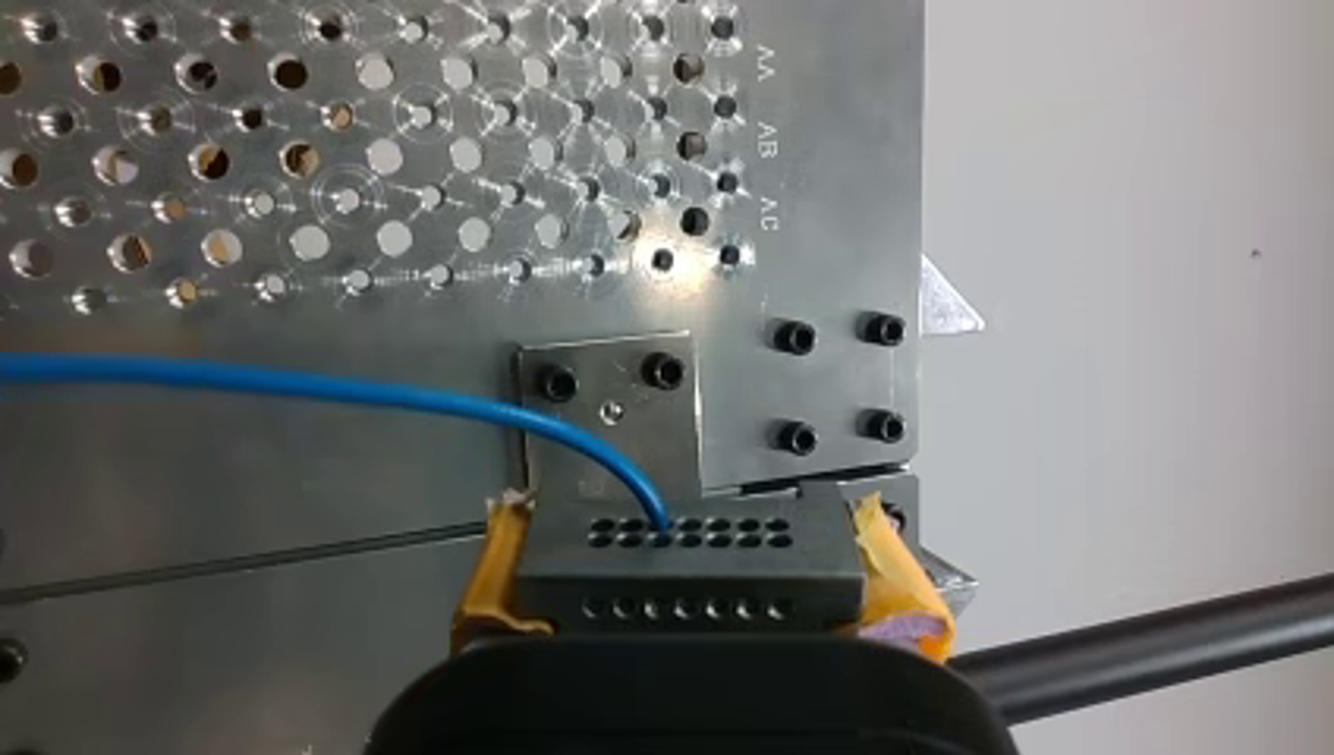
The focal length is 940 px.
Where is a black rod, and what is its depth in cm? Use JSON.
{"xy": [1052, 674], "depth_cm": 37.2}
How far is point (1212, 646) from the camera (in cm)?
39.3
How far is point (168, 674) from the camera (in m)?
0.244
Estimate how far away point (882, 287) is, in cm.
28.4
